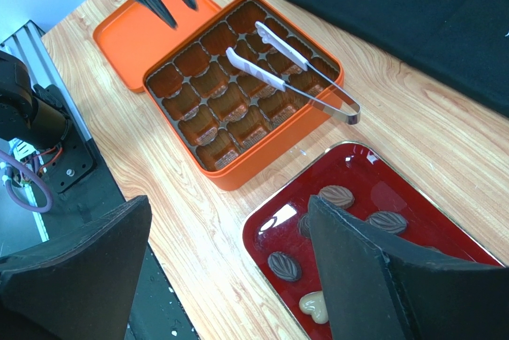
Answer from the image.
**Question:** is the gripper right of the red tray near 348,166
(Y/N)
**Answer:** N.

**Question:** Does the orange box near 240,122 appear on the right-hand side relative to the gripper? (Y/N)
**Answer:** Y.

**Question:** Left or right: which way must the jaws travel to line up with the tweezers near 300,60? Reply in plain English.
**Answer:** Right, judging by the image.

**Question:** how far till the fingertips are even with the red tray
(in cm) Reply in plain English.
**Answer:** 13 cm.

**Question:** Quick one: lateral offset from the jaws to the orange lid (cm)? Reply in plain English.
**Answer:** 15 cm to the left.

